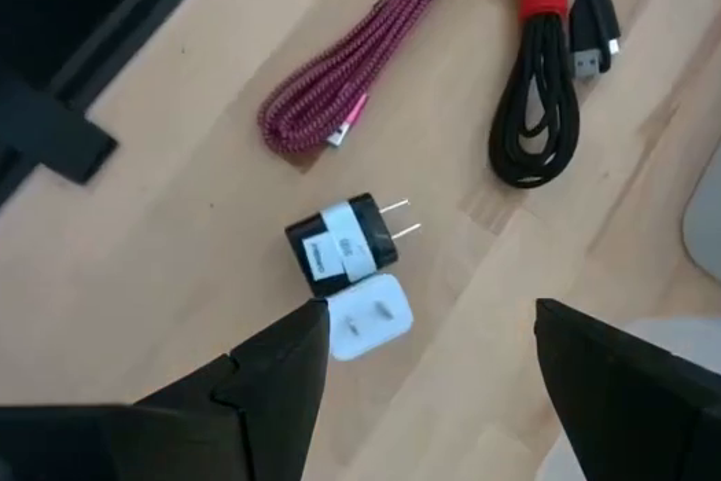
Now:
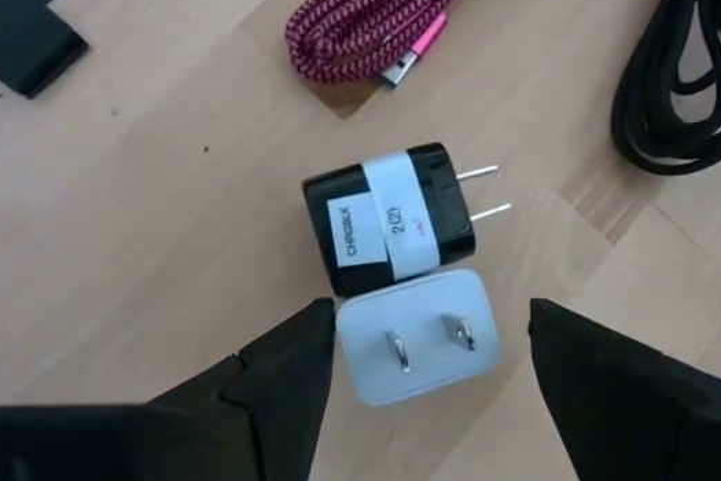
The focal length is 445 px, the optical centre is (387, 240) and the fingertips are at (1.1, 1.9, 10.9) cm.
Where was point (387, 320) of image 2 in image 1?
[346, 309]
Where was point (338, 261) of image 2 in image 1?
[314, 277]
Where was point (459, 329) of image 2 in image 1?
[383, 308]
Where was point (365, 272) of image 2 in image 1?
[331, 281]
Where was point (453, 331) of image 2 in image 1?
[382, 310]
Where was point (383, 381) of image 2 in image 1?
[347, 345]
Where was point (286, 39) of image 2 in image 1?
[259, 126]
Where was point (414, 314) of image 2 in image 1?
[360, 303]
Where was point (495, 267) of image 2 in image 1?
[414, 265]
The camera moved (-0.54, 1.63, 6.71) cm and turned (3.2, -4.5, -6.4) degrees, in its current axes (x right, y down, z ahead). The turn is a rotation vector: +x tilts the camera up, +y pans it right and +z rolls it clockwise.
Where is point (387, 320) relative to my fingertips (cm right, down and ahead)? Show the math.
In image 1: (346, 309)
Lens distortion: small
With the camera's turn undone = (346, 309) rotated by (-3.2, 4.5, 6.4) degrees = (372, 331)
Shift in x = 372 - 387 = -15 px
Pixels from centre = 372 - 387 = -15 px
Depth = (focal length · move right - pixels from centre · move ahead) / shift = (445 · (-0.54) - (-15) · 6.71) / (-15) = (-240.3 - (-100.65)) / (-15) = -139.65 / (-15) = 9.3 cm
Right of the camera = (x - centre x) · depth / focal length = (387 - 387) · 9.3 / 445 = 0.0 cm
Down from the camera = (y - centre y) · depth / focal length = (320 - 240) · 9.3 / 445 = 1.7 cm
From the fingertips = (right, down, depth) - fingertips = (0.0, 1.7, 9.3) - (1.1, 1.9, 10.9) = (-1.1, -0.2, -1.6) cm
Between the fingers? yes
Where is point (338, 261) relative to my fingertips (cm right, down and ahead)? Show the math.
In image 1: (314, 277)
Lens distortion: small
With the camera's turn undone = (314, 277) rotated by (-3.2, 4.5, 6.4) degrees = (344, 295)
Shift in y = 295 - 261 = 34 px
Pixels from centre = 295 - 240 = 55 px
Depth = (focal length · move down - pixels from centre · move ahead) / shift = (445 · 1.63 - 55 · 6.71) / 34 = (725.35 - 369.05) / 34 = 356.3 / 34 = 10.5 cm
Right of the camera = (x - centre x) · depth / focal length = (338 - 387) · 10.5 / 445 = -1.2 cm
Down from the camera = (y - centre y) · depth / focal length = (261 - 240) · 10.5 / 445 = 0.5 cm
From the fingertips = (right, down, depth) - fingertips = (-1.2, 0.5, 10.5) - (1.1, 1.9, 10.9) = (-2.3, -1.4, -0.4) cm
Between the fingers? maybe
